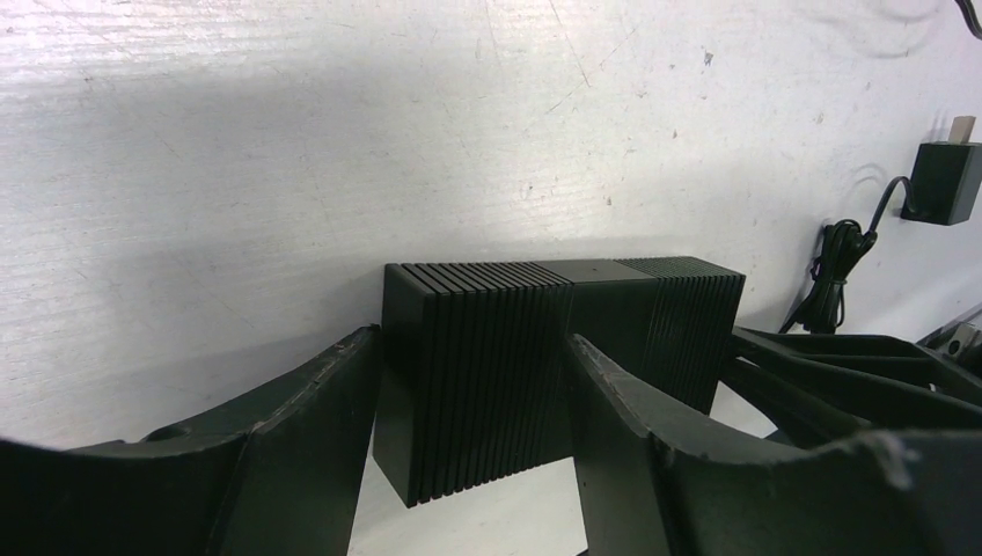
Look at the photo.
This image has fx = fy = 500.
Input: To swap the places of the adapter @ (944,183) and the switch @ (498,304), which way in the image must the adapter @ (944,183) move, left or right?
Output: Left
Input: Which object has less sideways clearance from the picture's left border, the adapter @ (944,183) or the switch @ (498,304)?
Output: The switch
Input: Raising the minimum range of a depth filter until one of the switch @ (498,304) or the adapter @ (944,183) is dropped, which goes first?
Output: The switch
